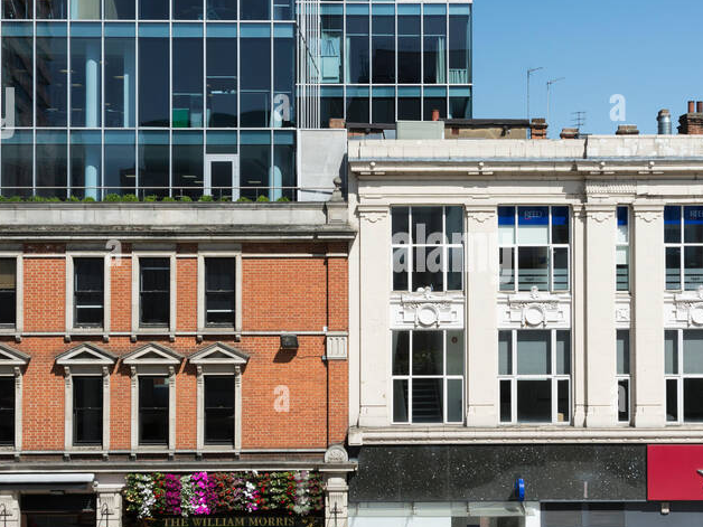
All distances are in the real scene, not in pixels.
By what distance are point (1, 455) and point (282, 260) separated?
10251mm

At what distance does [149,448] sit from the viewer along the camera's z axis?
3298 cm

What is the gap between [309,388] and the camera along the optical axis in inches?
1304

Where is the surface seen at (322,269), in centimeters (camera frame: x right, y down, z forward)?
(-85, 18, 3337)

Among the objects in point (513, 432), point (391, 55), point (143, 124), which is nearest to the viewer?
point (513, 432)

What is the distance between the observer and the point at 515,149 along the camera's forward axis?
109 feet

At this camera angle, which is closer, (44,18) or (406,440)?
(406,440)

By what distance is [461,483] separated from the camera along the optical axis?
32457 millimetres

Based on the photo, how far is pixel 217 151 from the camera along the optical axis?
43.0m

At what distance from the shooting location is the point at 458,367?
1313 inches

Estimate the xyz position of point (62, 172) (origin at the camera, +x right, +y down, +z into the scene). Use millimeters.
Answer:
(-11237, -3512, 43410)

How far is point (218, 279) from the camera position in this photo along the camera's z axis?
1323 inches

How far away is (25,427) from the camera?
3332 cm

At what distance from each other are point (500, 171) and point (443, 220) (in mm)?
2349

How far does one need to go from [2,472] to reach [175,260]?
8127 millimetres

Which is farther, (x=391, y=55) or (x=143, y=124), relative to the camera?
(x=391, y=55)

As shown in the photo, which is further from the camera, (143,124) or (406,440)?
(143,124)

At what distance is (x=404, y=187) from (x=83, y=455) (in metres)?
12.7

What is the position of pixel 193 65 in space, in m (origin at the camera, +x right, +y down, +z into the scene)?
(-6.11, -7.70, 42.97)

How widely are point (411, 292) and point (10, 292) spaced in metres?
12.2

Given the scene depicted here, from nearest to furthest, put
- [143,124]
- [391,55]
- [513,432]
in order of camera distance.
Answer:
[513,432] → [143,124] → [391,55]

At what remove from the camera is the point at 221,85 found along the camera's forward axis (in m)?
43.0

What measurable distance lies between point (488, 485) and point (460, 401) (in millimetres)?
2731
